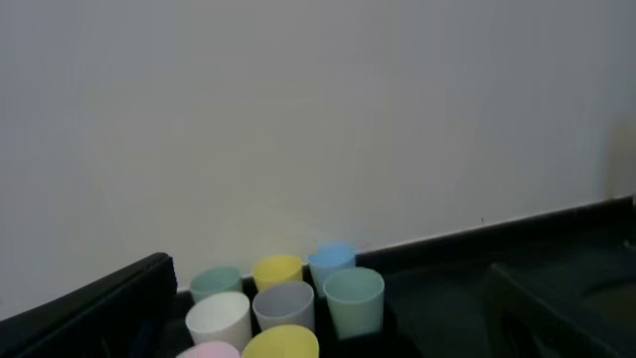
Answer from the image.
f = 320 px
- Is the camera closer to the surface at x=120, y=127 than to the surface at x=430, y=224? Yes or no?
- yes
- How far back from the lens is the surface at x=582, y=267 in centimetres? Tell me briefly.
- 51.2 cm.
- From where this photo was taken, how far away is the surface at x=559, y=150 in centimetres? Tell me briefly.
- Estimated at 57.0 cm.
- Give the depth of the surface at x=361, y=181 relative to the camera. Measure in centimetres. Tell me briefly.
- Its depth is about 52.0 cm.
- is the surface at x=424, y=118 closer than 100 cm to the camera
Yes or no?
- yes
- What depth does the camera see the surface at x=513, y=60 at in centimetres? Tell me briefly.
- About 52.6 cm from the camera.
